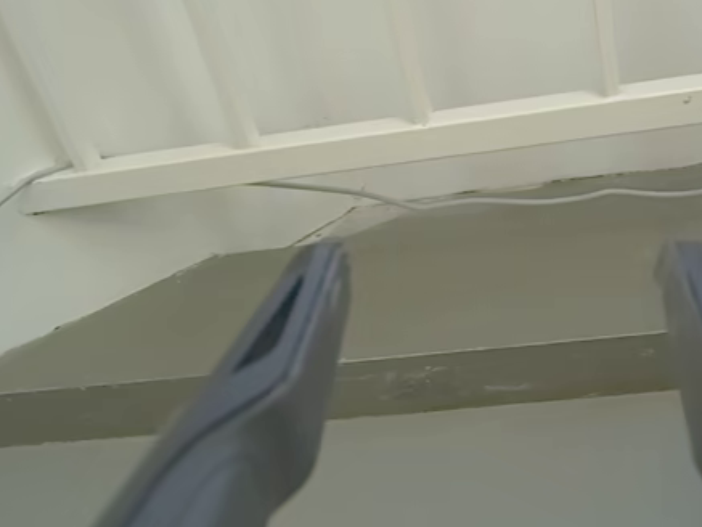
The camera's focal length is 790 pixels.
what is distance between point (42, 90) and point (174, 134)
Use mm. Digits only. 164
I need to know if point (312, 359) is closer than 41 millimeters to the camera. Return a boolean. False
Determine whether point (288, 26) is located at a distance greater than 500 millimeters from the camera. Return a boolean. True
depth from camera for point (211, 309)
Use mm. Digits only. 968
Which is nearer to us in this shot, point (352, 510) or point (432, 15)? point (352, 510)
